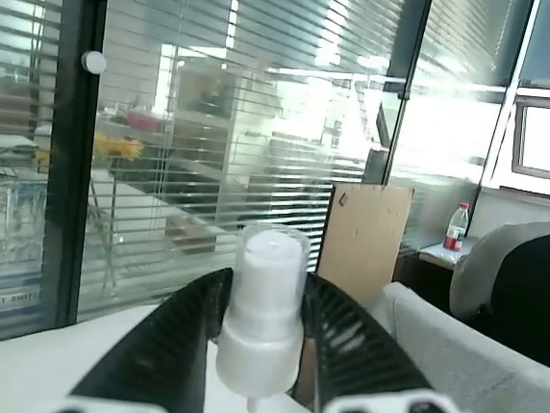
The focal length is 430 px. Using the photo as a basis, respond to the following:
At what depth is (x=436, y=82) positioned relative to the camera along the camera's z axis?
4.241ft

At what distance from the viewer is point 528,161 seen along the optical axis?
168.6 centimetres

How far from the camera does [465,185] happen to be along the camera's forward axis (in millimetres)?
1670

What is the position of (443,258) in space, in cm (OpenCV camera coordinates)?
(58.9, 18.1, 150.7)

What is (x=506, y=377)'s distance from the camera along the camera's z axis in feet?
1.479

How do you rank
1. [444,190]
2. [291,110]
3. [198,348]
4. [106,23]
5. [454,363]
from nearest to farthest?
[198,348] < [454,363] < [106,23] < [291,110] < [444,190]

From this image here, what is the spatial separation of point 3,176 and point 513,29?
170.3 centimetres

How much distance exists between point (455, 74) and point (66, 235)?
1.207 m

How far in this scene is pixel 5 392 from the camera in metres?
0.540

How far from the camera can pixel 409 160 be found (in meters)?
1.324

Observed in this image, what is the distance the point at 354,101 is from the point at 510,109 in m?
0.982

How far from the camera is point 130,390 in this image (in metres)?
0.080

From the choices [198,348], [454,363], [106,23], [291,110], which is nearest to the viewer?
[198,348]

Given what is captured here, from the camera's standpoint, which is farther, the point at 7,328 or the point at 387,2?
the point at 387,2

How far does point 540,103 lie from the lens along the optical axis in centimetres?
160.5

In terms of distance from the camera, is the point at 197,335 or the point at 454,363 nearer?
the point at 197,335

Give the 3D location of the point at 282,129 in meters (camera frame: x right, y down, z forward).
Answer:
(0.016, -0.166, 0.934)

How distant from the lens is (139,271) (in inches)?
31.29

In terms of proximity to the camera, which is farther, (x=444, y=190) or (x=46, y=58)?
(x=444, y=190)

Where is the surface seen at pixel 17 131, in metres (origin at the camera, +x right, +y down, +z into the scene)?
(-0.351, -0.102, 0.600)

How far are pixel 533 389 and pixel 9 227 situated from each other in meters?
0.688

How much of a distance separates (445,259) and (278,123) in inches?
35.26

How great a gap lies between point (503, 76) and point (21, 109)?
5.312 feet
